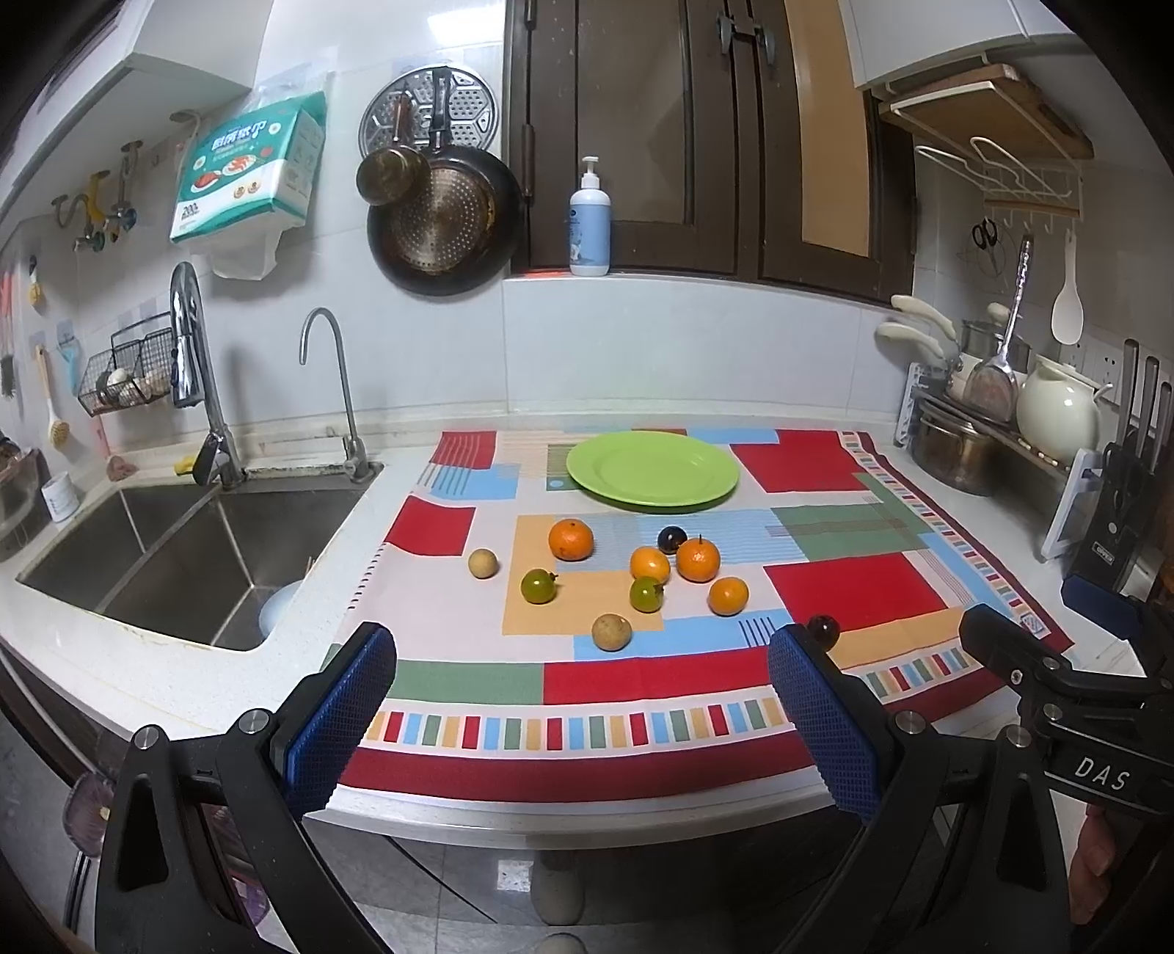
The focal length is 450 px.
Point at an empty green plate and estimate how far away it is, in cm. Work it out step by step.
Pixel: (651, 468)
Edges: (567, 462), (739, 479)
Apparent size = sqrt((739 - 567)^2 + (479 - 462)^2) = 173 px
Actual size: about 21.6 cm
Depth = focal length * actual size / apparent size = 450 * 21.6 / 173 = 56.2 cm
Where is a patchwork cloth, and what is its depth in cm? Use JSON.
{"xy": [844, 588], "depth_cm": 36.9}
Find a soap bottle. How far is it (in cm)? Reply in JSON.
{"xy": [589, 224], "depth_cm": 55.1}
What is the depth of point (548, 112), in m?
0.50
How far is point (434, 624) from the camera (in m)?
0.34
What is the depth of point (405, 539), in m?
0.43
